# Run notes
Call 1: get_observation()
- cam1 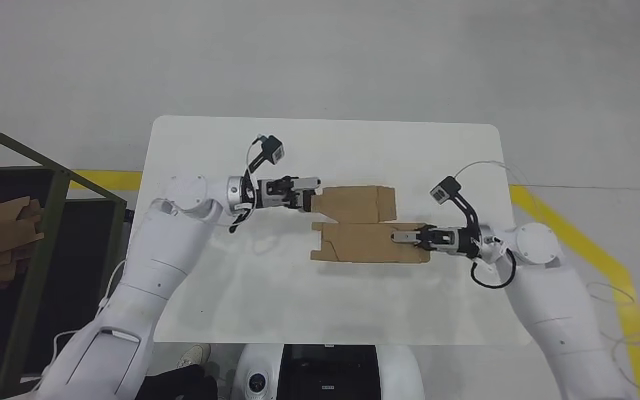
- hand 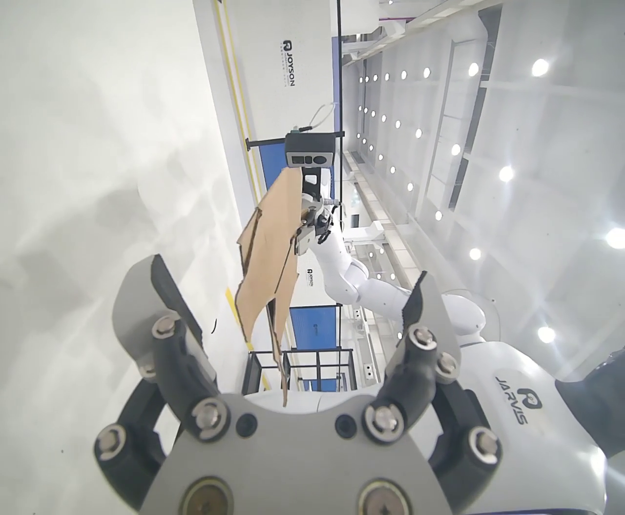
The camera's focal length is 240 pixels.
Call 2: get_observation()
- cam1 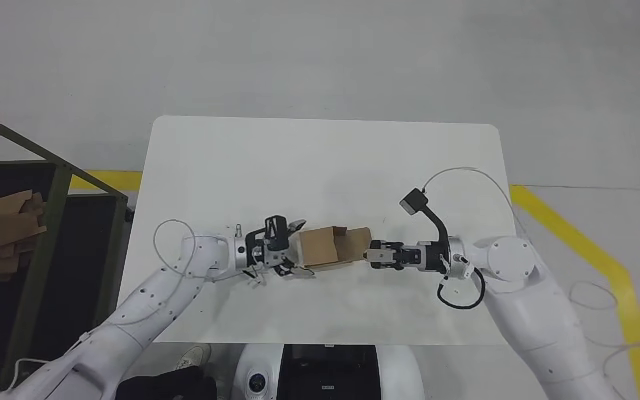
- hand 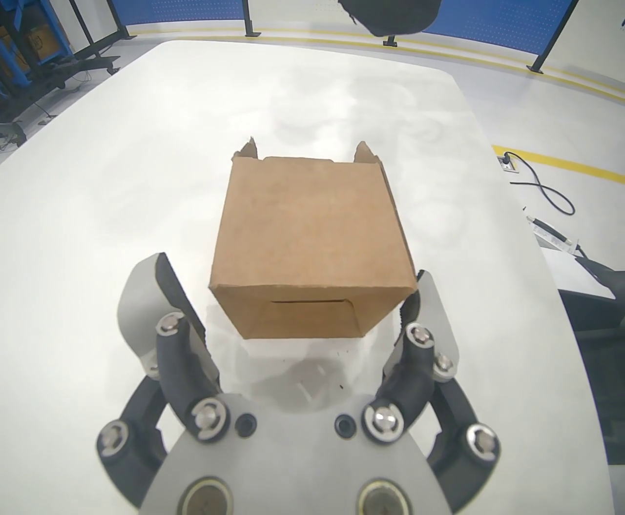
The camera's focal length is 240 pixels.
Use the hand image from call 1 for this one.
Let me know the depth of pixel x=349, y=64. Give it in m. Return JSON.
{"result_m": 6.16}

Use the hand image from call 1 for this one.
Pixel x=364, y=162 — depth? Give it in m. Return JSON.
{"result_m": 7.38}

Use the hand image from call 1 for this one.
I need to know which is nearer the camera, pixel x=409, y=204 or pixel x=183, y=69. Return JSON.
{"result": "pixel x=183, y=69"}

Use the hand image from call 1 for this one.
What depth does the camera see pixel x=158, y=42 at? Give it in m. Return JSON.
{"result_m": 0.31}

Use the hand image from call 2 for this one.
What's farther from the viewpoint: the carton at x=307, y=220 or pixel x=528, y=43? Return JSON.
{"result": "pixel x=528, y=43"}

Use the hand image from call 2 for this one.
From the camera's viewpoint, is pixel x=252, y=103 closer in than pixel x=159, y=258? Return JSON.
{"result": false}

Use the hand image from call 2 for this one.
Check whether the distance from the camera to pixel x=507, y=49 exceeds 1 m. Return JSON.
{"result": true}

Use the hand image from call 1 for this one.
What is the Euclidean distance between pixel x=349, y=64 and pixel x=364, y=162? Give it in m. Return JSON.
{"result_m": 2.65}

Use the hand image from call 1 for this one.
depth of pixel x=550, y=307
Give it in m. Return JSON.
{"result_m": 3.17}

